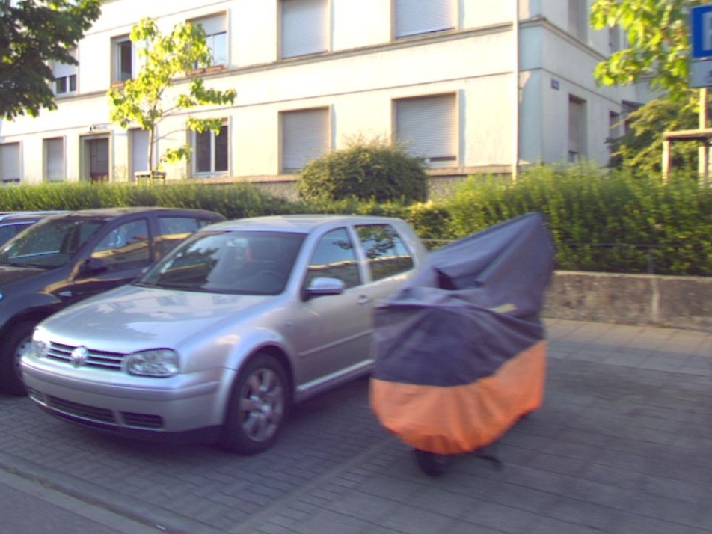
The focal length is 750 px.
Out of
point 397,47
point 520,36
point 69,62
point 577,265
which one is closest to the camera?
point 577,265

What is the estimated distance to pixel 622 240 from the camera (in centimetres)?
949

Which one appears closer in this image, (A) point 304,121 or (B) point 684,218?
(B) point 684,218

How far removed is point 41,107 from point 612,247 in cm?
806

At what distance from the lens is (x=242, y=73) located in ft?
67.2

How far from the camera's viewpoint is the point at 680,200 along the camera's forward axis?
9245mm

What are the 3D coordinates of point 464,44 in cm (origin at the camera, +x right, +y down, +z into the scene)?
(241, -490, 1736)

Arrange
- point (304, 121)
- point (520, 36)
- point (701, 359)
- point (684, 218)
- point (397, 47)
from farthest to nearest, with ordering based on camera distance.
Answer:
point (304, 121), point (397, 47), point (520, 36), point (684, 218), point (701, 359)

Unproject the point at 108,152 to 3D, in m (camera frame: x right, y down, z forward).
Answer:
(-8.29, -3.75, 24.08)

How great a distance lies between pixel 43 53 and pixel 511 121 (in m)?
10.5

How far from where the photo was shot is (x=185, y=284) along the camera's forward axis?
18.2 ft

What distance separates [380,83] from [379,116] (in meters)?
0.78

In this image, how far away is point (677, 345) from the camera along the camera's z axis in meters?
8.38

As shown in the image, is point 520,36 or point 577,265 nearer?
point 577,265

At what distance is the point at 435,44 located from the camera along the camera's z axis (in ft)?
58.2

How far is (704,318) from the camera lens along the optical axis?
9.02m

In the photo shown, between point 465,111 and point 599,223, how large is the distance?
841 centimetres

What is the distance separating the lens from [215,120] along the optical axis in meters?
18.4

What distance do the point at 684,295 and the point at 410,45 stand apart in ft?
34.8

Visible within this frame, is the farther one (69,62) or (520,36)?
(520,36)

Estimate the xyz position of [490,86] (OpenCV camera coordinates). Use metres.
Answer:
(2.91, -3.89, 17.15)

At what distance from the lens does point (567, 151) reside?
59.9 ft

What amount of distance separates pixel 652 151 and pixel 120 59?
1606cm
